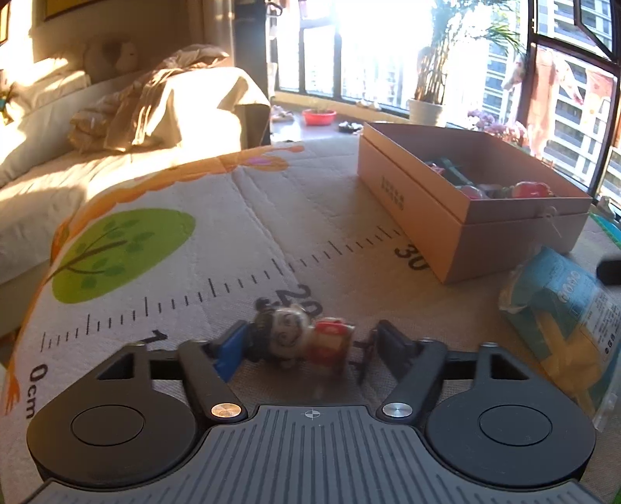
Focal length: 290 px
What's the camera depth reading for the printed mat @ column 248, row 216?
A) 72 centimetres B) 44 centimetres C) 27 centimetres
C)

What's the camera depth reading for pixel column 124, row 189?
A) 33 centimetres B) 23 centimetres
A)

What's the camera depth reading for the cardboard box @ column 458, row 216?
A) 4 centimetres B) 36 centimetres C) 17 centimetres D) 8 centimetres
C)

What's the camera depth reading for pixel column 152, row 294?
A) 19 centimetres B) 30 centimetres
A)

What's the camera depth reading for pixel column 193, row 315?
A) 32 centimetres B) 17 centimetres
B)

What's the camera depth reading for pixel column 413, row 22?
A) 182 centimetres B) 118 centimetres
A)

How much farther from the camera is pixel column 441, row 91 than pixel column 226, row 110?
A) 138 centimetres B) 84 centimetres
B)

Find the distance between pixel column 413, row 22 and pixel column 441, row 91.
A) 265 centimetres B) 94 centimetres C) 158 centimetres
B)

